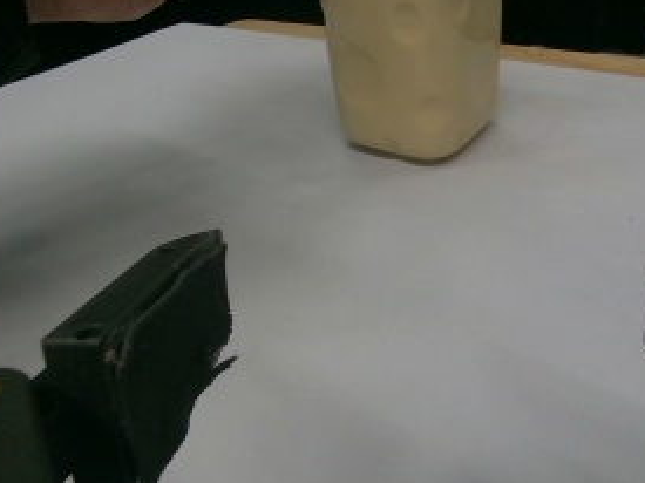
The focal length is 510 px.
**Question:** which is nearer, the spot at pixel (481, 59) or the spot at pixel (531, 266)
1) the spot at pixel (531, 266) 2) the spot at pixel (481, 59)
**Answer:** 1

**Question:** How far is the spot at pixel (233, 130) from me, looking through this camera?
1) 378 millimetres 2) 214 millimetres
**Answer:** 1

**Question:** How far from the camera would you say the cup at (413, 50) is?
1) 458 millimetres 2) 251 millimetres 3) 836 millimetres 4) 1526 millimetres
**Answer:** 2

